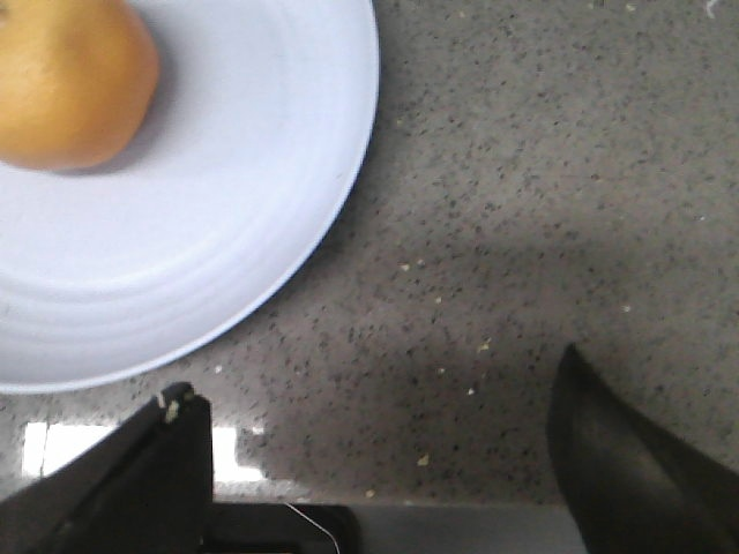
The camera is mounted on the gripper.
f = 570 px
Input: If you were moving the orange located at (77, 58) instead, would you move it right or left, as the camera sees it, to put it dead centre?
Output: right
Input: If the orange located at (77, 58) were knocked straight sideways toward the farther of the photo's left and right edges, which edge would it head for, right or left?
Output: right
Input: Say someone nudges the plate located at (142, 254) straight toward the middle of the picture. Would it slide left or right?
Output: right
Input: Relative to the plate located at (142, 254), is the camera's pointing error a rightward one?
Output: yes
